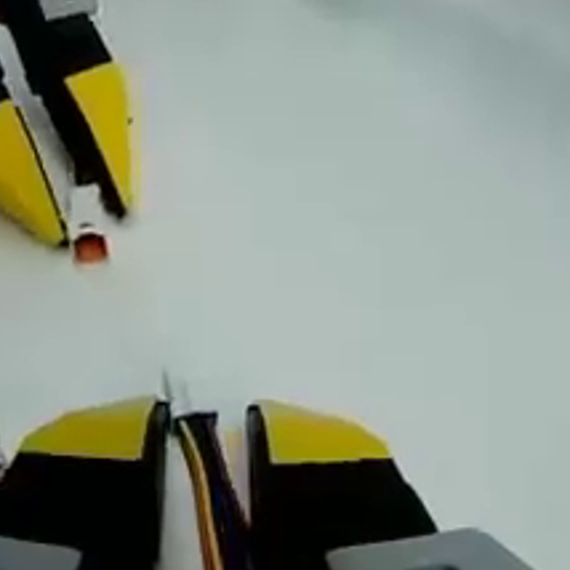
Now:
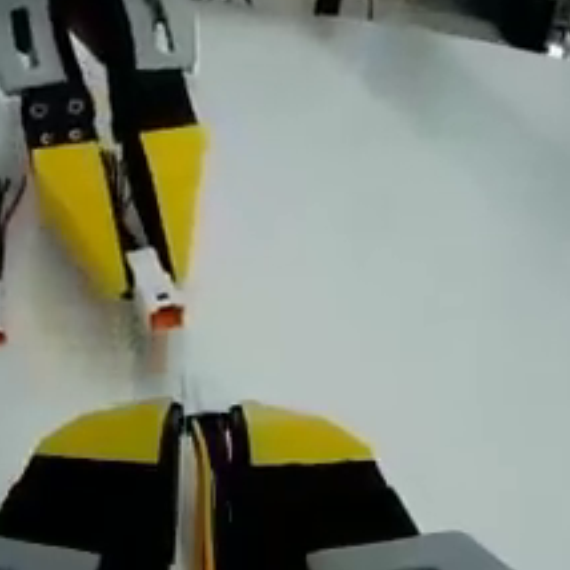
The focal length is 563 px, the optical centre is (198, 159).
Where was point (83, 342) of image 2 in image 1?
[33, 255]
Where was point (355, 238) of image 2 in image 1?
[298, 117]
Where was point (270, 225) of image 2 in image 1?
[207, 116]
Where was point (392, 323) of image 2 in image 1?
[356, 188]
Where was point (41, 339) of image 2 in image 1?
out of view
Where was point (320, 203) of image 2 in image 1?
[255, 91]
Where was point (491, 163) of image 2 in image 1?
[419, 42]
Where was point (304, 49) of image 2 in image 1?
out of view
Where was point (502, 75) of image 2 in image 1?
out of view
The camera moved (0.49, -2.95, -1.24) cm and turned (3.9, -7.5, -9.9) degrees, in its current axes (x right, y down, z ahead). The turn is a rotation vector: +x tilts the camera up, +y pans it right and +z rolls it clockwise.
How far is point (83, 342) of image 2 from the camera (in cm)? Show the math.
Same point in image 1: (33, 255)
Lens distortion: too large to triangulate
Depth by eye ≈ 18.6 cm
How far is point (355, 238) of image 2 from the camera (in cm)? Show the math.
Same point in image 1: (298, 117)
Lens distortion: too large to triangulate
Depth by eye ≈ 26.3 cm
